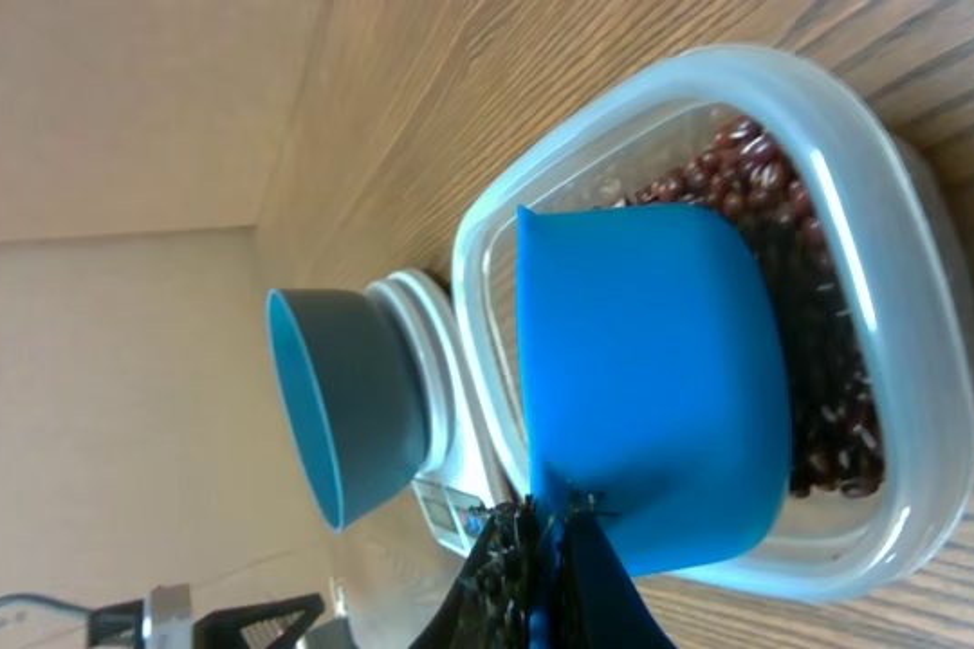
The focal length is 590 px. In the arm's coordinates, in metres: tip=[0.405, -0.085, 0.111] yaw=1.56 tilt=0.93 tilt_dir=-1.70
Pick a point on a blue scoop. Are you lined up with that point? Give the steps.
Blue scoop: at (610, 444)
Spot straight below the gripper: (640, 497)
Error right in the picture: about -0.006 m
Error up in the picture: about 0.009 m
Picture right, in the arm's axes = (cos(yaw), sin(yaw)) = (cos(1.56), sin(1.56)) = (0.011, 1.000)
Picture up, in the arm's axes = (-sin(yaw), cos(yaw)) = (-1.000, 0.011)
Move = error right * picture right + error up * picture up = -0.006 * (0.011, 1.000) + 0.009 * (-1.000, 0.011) = (-0.009, -0.006) m
New position = tip + move = (0.405, -0.085) + (-0.009, -0.006) = (0.396, -0.091) m
Length of the move = sqrt((-0.009)^2 + (-0.006)^2) = 0.011 m
Lined up (within 0.02 m)? 0.011 < 0.02, so yes
